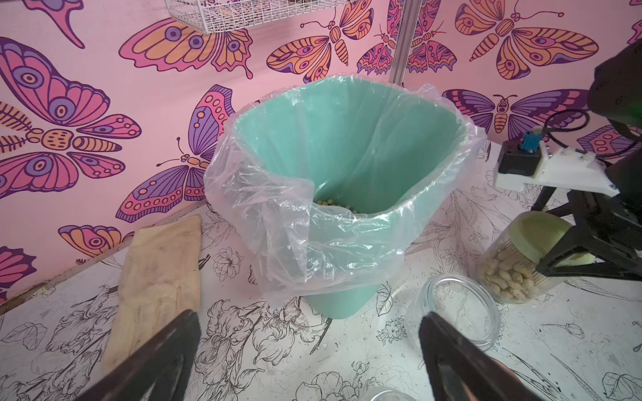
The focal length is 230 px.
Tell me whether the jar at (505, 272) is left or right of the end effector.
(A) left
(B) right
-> B
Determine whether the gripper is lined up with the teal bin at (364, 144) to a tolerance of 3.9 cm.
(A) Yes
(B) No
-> B
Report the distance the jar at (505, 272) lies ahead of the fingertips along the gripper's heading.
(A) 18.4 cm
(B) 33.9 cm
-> A
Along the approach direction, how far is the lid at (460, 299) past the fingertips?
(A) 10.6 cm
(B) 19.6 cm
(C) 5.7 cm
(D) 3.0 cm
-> B
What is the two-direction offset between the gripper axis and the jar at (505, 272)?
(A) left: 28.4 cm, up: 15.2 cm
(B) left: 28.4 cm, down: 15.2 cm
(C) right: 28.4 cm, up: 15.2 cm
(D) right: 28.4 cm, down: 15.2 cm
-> D
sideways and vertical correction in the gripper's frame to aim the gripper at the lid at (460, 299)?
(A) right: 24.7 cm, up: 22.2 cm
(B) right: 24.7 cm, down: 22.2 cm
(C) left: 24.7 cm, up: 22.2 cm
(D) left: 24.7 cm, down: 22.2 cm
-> B
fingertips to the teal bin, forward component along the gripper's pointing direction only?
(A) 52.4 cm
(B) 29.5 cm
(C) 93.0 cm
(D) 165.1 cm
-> B
